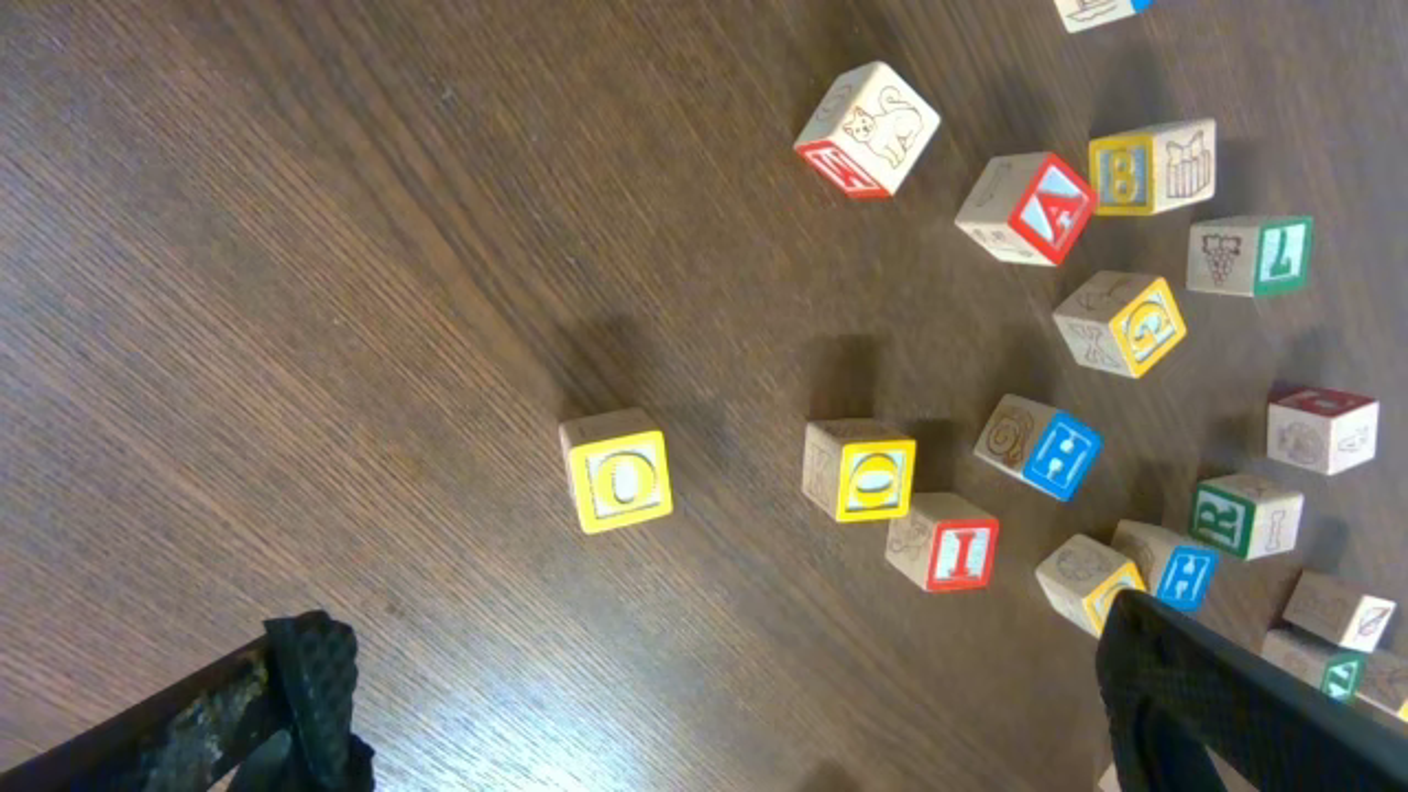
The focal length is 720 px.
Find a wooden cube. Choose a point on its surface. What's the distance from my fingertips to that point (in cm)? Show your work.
Where the fingertips would meet: pixel (697, 650), depth ~ 9.5 cm
Wooden cube: pixel (872, 124), depth ~ 22.8 cm
Forward = object depth - fingertip depth = 22.8 - 9.5 = 13.3 cm
Right of the fingertips ~ 5.5 cm
Down from the fingertips ~ -12.1 cm
Total distance = sqrt(forward**2 + right**2 + down**2) = sqrt(13.3**2 + 5.5**2 + (-12.1)**2) = 18.8 cm
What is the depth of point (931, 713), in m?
0.339
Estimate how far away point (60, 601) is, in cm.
21.7
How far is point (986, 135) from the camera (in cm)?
27.7
